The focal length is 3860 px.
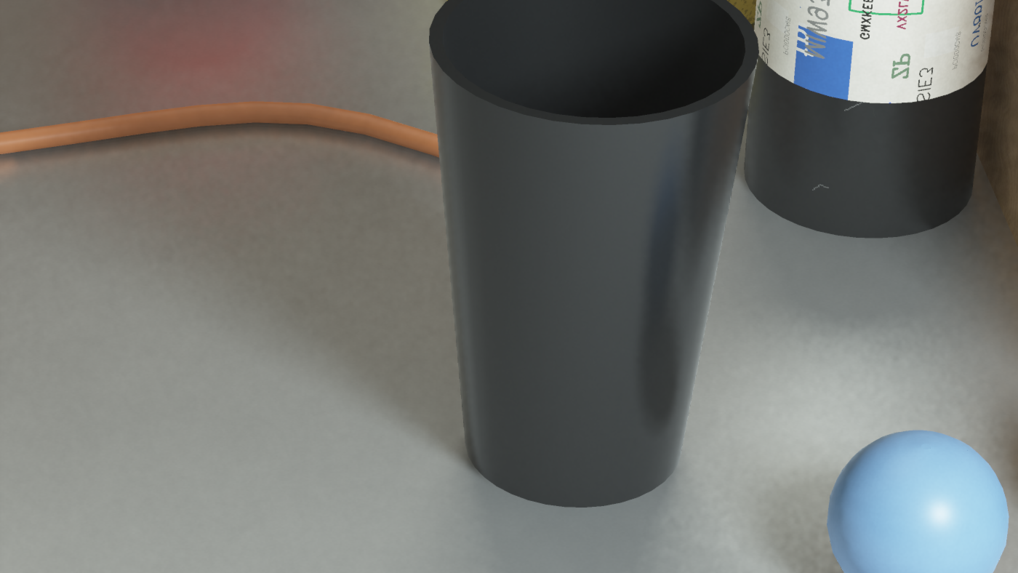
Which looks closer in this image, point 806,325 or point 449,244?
point 449,244

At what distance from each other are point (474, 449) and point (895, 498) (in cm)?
10.9

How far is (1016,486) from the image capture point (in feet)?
2.94

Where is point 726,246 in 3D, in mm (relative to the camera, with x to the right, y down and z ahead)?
(55, -10, 980)

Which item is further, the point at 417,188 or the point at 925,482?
the point at 417,188

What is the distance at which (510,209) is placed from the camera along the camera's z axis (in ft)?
2.74

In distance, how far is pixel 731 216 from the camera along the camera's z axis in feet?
3.25

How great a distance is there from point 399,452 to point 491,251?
0.241 feet

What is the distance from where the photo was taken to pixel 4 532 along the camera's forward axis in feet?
2.85

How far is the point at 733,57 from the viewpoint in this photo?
0.86 metres

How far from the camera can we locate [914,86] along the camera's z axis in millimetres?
962

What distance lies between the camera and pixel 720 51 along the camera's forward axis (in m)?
0.86

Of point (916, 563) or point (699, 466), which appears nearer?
point (916, 563)

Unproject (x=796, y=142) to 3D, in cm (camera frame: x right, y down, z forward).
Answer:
(7.3, -3.7, 97.8)

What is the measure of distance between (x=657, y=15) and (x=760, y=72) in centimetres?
11.3

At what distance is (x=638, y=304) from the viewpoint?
84.9cm

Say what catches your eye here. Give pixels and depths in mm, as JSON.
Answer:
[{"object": "cup", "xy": [584, 227], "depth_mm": 833}]

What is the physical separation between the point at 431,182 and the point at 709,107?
188 millimetres
